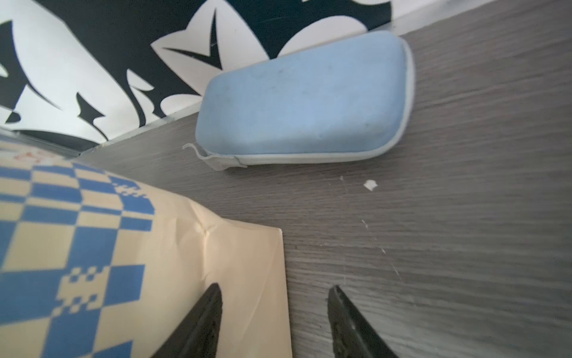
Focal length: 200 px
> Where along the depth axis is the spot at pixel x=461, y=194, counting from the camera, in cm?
11.0 centimetres
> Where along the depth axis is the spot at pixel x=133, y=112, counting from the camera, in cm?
37.8 centimetres
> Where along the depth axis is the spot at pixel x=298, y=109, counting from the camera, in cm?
13.4 centimetres
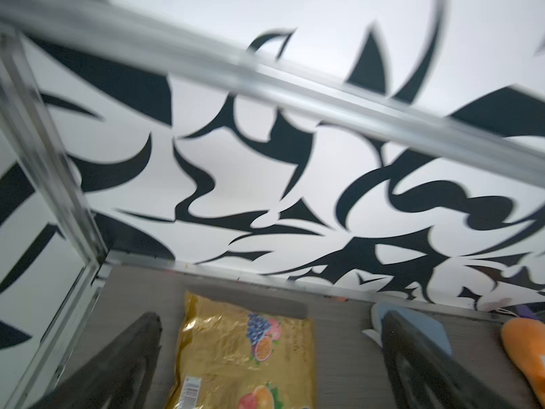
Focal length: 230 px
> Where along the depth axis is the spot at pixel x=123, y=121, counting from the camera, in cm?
26.6 centimetres
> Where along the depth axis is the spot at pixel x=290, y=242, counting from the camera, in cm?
45.8 centimetres
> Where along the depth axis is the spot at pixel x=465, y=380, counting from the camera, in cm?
6.4 centimetres
